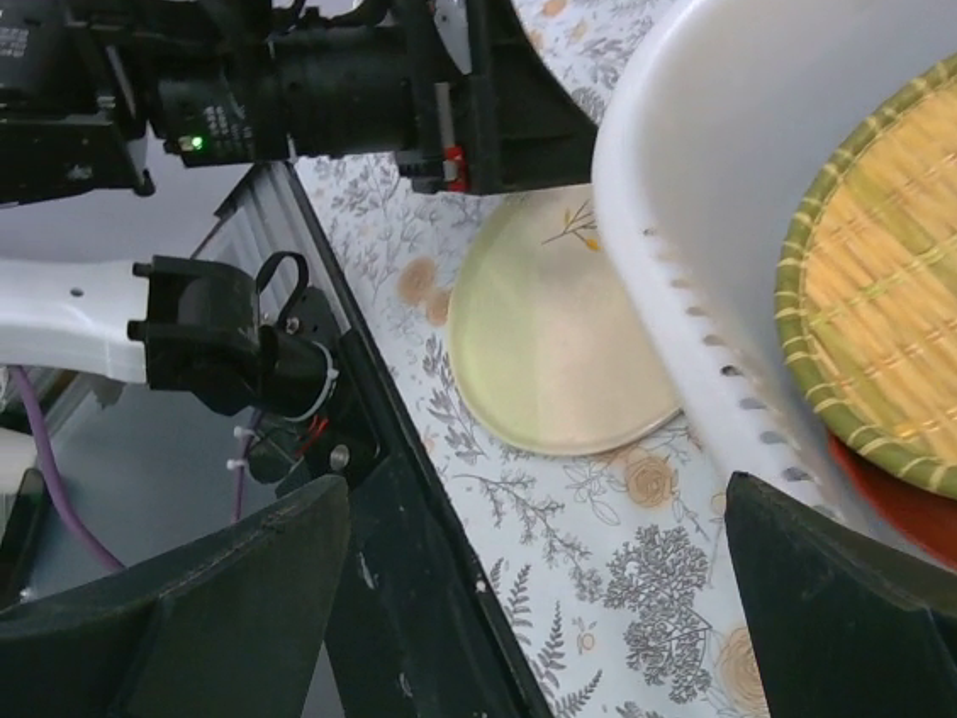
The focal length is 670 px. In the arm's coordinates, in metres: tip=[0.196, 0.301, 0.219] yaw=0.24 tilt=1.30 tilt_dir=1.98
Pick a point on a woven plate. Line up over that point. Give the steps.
Woven plate: at (934, 269)
Spot straight below the gripper: (779, 582)
Gap right in the picture ≈ 0.087 m
Gap up in the picture ≈ 0.091 m
Picture right, in the arm's axes = (cos(yaw), sin(yaw)) = (cos(0.24), sin(0.24)) = (0.971, 0.238)
Picture up, in the arm's axes = (-sin(yaw), cos(yaw)) = (-0.238, 0.971)
Move = gap right × picture right + gap up × picture up = 0.087 × (0.971, 0.238) + 0.091 × (-0.238, 0.971) = (0.063, 0.109) m
Goal = tip + move = (0.196, 0.301) + (0.063, 0.109) = (0.259, 0.410) m
Distance to move = √(0.063² + 0.109²) = 0.126 m
Lined up already (within 0.02 m)? 0.126 ≥ 0.02, so no
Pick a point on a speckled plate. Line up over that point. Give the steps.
Speckled plate: at (560, 374)
Spot straight below the gripper: (779, 582)
Gap right in the picture ≈ -0.114 m
Gap up in the picture ≈ 0.132 m
Picture right, in the arm's axes = (cos(yaw), sin(yaw)) = (cos(0.24), sin(0.24)) = (0.971, 0.238)
Picture up, in the arm's axes = (-sin(yaw), cos(yaw)) = (-0.238, 0.971)
Move = gap right × picture right + gap up × picture up = -0.114 × (0.971, 0.238) + 0.132 × (-0.238, 0.971) = (-0.142, 0.101) m
Goal = tip + move = (0.196, 0.301) + (-0.142, 0.101) = (0.054, 0.402) m
Distance to move = √((-0.142)² + 0.101²) = 0.174 m
Lined up already (within 0.02 m)? 0.174 ≥ 0.02, so no
